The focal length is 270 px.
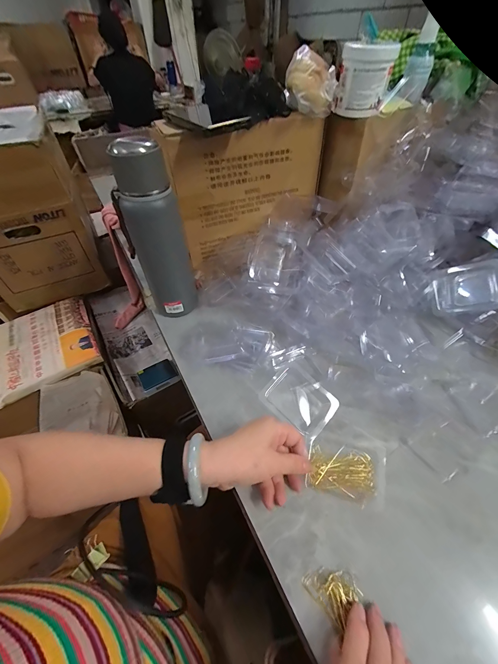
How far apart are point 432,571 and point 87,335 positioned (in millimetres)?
972

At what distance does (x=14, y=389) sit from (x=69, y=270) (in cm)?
43.0

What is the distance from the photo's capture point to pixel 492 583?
10.36 inches

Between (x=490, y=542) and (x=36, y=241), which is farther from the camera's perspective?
(x=36, y=241)

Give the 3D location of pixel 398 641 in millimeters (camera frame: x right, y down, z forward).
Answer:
(129, 266, 232)

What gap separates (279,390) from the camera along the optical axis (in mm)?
402

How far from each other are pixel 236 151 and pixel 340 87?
0.188 meters

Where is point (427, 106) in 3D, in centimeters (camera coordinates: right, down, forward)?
(30.2, -38.2, 45.7)

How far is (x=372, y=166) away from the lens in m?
0.480

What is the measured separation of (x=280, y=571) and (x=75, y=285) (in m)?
1.092

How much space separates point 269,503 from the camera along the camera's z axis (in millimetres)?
299

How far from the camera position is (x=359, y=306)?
455 mm

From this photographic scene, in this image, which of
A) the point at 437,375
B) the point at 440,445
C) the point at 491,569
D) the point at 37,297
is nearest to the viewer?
the point at 491,569

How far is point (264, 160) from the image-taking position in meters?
0.472

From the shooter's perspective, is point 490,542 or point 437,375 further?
point 437,375

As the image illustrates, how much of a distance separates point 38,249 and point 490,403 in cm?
118.8

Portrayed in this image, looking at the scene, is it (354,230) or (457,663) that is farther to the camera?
(354,230)

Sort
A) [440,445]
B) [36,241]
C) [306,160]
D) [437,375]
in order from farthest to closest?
1. [36,241]
2. [306,160]
3. [437,375]
4. [440,445]

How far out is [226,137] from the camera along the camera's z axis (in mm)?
429

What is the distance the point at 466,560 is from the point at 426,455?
0.102m

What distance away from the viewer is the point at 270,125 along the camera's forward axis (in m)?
0.437

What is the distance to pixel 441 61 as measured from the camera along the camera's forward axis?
452 mm

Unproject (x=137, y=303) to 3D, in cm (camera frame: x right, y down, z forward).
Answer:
(-43.1, -10.9, 104.5)
